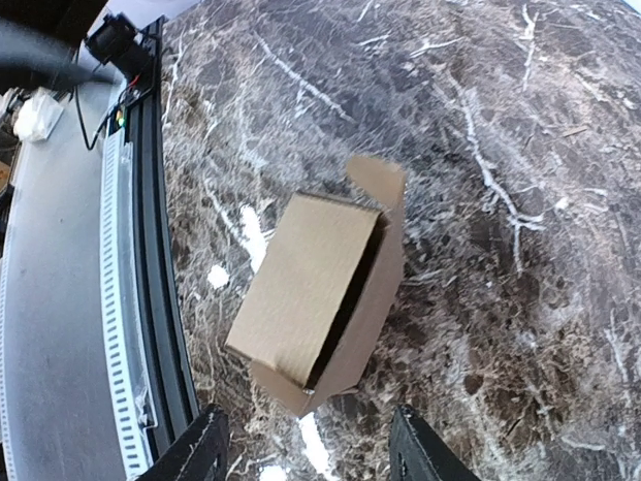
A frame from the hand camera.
Depth reading at the point at column 468, row 222? Roughly is fine.
28 cm
What's the distance to the point at column 524, row 173 from the camera position? Roughly is fine.
28 cm
How far away from the viewer does the point at column 308, row 147 sit? Roughly is fine.
36 cm
Please determine how far apart the point at column 308, row 147 and the point at column 383, row 431 are. Roughly is fine.
28 cm
I'm trying to figure out if the point at column 513, row 11 or the point at column 40, row 296 is closer to the camera. Which?
The point at column 513, row 11
What's the z-distance of the point at column 383, row 431 from the camera? Roughly is fine.
25 cm
Between the point at column 513, row 11 and the point at column 40, row 296, what's the distance? Roughly is fine.
81 cm
What is the depth value of the point at column 324, row 71? Roughly is fine.
40 cm
